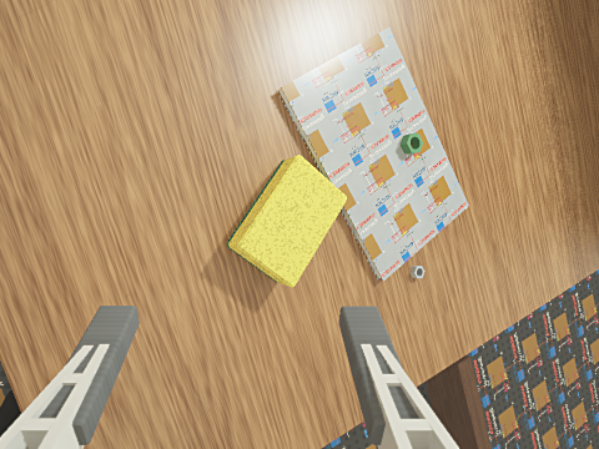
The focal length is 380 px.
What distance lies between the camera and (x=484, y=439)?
150.0 cm

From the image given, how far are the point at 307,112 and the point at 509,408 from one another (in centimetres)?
206.0

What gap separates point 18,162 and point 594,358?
2772 mm

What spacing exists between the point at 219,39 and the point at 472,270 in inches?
14.83

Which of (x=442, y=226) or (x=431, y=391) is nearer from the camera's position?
(x=442, y=226)

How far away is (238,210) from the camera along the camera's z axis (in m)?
0.329

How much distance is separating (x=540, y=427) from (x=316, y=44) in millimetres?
2328

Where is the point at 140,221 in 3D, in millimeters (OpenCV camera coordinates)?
(-126, -3, 289)

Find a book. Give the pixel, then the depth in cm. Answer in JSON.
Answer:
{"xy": [367, 154], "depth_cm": 38.4}

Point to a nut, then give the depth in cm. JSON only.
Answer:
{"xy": [414, 141], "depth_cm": 40.9}

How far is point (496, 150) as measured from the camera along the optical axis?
49.1 centimetres

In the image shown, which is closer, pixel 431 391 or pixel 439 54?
pixel 439 54

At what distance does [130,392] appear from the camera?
28.6 cm

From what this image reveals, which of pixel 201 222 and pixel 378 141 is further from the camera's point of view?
pixel 378 141

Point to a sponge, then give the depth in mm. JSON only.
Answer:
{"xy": [287, 221], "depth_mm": 316}

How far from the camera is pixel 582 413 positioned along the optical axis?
2.172m

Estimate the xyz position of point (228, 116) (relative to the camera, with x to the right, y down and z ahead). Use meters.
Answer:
(-0.062, -0.094, 0.325)

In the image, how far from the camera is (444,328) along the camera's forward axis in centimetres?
45.0

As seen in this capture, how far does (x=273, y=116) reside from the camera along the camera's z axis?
34.5 centimetres

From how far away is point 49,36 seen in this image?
258mm
